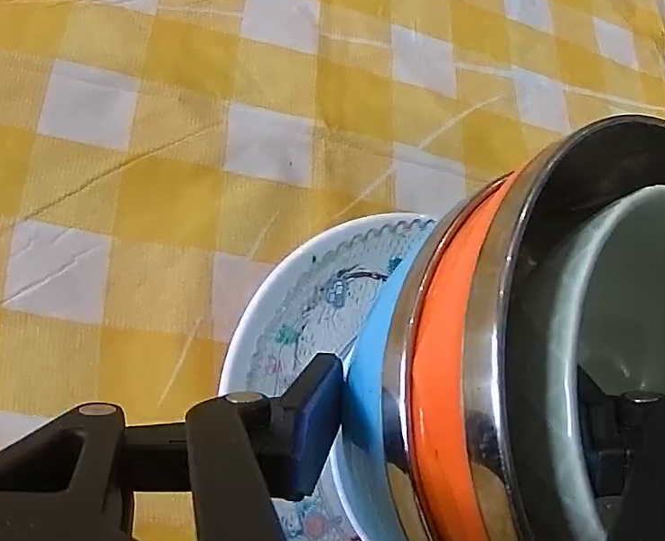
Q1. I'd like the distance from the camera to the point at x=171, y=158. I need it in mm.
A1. 211 millimetres

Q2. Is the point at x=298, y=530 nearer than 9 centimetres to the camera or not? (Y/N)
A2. N

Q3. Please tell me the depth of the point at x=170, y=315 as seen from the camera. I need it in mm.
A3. 197 millimetres

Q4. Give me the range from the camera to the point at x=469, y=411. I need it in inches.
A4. 3.9 inches

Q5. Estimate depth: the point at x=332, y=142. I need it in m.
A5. 0.238 metres

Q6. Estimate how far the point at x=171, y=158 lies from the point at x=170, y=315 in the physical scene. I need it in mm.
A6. 51 millimetres

